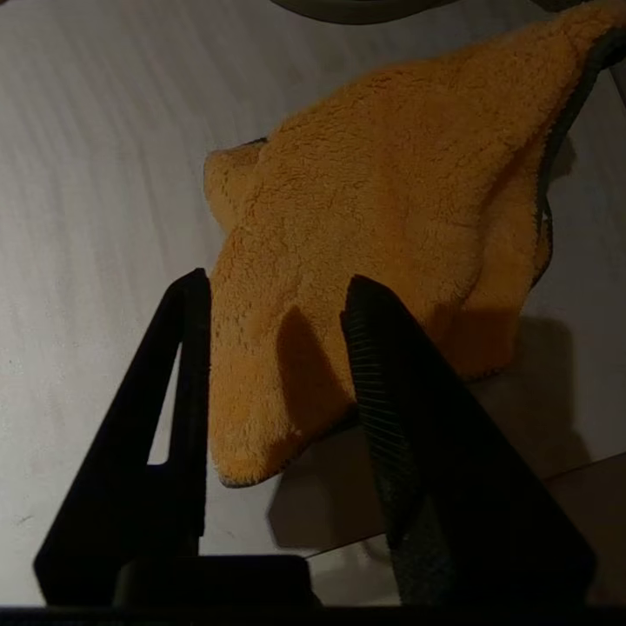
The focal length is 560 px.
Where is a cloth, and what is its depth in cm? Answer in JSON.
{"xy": [379, 225], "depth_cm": 19.9}
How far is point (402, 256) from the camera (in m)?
0.196
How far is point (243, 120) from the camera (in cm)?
26.1
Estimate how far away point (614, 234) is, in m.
0.240
